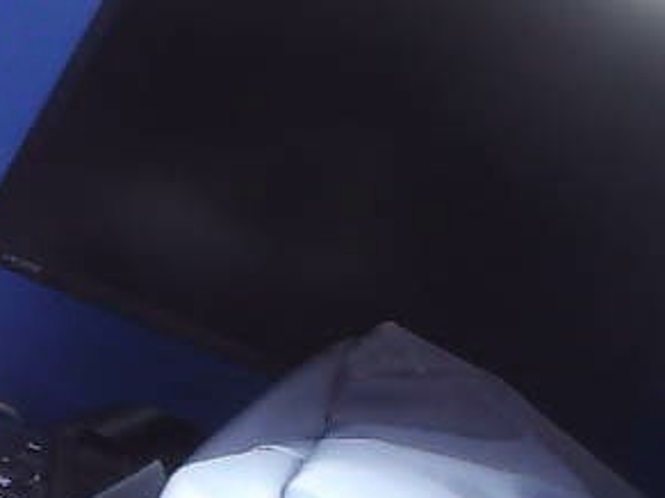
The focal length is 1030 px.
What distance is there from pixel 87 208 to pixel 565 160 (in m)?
0.300

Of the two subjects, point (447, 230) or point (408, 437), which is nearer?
point (408, 437)

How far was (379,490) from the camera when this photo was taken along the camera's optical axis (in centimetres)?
49.7

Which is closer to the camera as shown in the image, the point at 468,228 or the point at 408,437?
the point at 408,437

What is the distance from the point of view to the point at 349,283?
0.668 meters

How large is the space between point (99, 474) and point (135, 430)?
38 mm

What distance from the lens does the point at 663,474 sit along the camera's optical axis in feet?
2.506

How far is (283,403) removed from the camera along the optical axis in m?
0.598

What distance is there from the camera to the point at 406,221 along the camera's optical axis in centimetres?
66.5

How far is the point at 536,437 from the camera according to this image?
61.2 cm

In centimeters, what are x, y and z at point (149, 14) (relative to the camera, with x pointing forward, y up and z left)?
(60.0, 13.0, 9.9)

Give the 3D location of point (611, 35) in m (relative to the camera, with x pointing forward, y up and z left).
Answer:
(0.668, 0.143, -0.183)

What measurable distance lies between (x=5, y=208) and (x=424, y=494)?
11.24 inches

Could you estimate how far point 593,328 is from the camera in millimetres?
718

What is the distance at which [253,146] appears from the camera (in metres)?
0.631

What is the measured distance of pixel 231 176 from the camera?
0.634 meters

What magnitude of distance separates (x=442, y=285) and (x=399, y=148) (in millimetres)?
98

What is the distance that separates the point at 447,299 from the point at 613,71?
189 millimetres

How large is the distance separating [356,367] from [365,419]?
0.132 feet

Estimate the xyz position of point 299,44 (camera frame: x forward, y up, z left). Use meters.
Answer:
(0.622, 0.121, 0.019)
